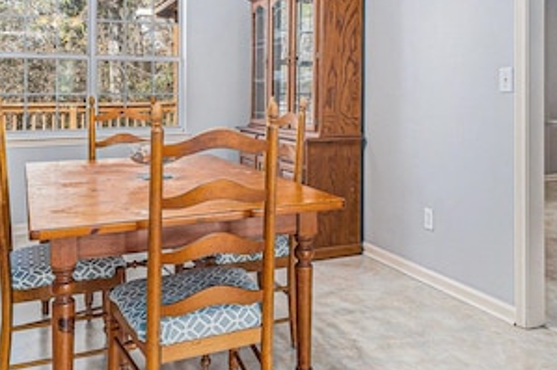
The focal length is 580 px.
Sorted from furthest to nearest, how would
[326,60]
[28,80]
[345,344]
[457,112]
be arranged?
[28,80] > [326,60] > [457,112] > [345,344]

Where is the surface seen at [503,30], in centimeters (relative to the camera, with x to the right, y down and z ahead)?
(111, -77, 275)

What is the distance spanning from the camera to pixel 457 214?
10.5ft

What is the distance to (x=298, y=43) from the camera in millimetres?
4050

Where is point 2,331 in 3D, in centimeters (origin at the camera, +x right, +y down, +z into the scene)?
(-96, 50, 211)

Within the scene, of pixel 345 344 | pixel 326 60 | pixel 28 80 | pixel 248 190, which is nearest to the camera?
pixel 248 190

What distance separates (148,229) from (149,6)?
3.64 m

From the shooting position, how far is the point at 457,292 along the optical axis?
127 inches

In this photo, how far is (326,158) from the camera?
386cm

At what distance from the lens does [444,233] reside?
10.8 feet

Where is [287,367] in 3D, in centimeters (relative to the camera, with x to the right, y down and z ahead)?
(4, 72, 245)

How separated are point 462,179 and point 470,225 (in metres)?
0.25

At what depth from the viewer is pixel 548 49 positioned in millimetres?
6763

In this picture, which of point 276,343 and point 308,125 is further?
point 308,125

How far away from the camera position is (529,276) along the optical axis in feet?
9.11

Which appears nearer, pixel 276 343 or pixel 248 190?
pixel 248 190

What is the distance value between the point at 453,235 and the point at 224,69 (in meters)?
2.71

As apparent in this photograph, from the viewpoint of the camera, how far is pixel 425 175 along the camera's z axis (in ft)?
11.3

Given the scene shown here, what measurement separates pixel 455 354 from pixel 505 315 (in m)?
0.51

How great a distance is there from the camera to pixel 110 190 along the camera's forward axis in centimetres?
215

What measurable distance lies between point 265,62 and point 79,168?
2.19m

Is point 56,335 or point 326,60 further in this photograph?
point 326,60

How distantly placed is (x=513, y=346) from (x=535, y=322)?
27cm
